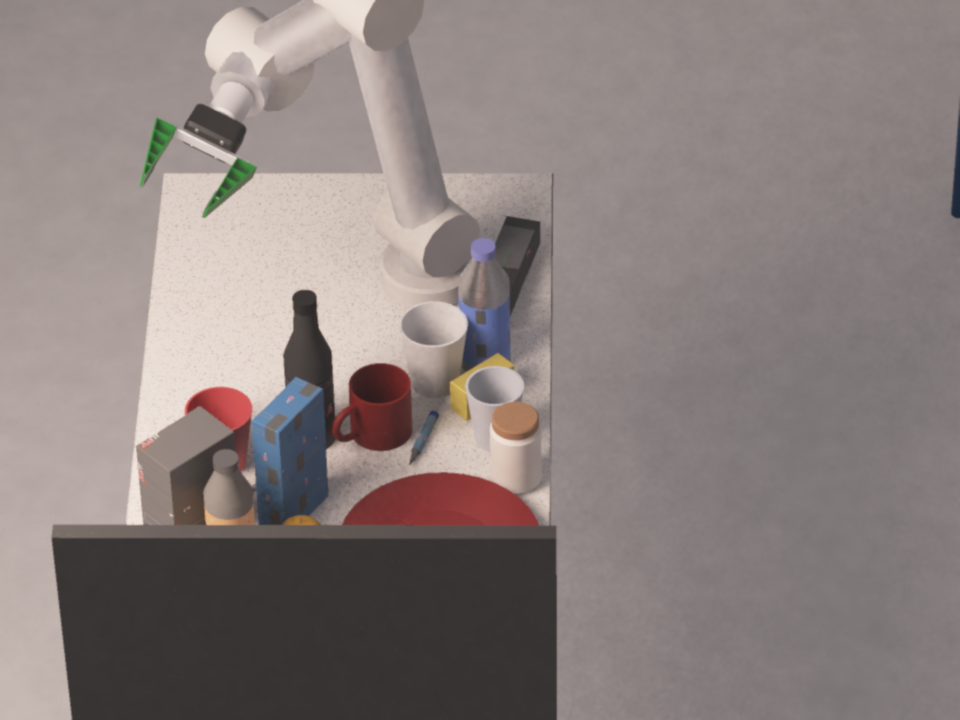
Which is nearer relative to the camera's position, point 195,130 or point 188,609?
point 188,609

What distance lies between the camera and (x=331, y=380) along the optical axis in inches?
210.96

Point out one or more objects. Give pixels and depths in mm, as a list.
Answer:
- jar (515, 447): 5295 mm
- box (290, 454): 5227 mm

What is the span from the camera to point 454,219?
5534 mm

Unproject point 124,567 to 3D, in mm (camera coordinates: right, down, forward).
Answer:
(-381, 222, 4686)

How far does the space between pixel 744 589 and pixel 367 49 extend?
1.384 meters

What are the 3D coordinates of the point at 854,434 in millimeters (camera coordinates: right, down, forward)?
(566, 113, 6604)

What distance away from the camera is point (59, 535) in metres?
4.660

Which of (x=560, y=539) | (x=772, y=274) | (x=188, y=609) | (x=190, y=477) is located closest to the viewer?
(x=188, y=609)

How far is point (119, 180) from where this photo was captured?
7.071 m

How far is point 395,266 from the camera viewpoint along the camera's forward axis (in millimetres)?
5619

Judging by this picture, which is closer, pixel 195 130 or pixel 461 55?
pixel 195 130

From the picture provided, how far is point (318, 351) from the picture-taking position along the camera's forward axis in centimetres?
531.7

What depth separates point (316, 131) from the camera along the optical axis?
7.156 m

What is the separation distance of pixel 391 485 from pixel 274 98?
500mm

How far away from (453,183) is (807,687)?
0.959 m

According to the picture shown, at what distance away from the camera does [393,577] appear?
4.690m

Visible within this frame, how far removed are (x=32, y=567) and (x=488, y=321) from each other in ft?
4.033
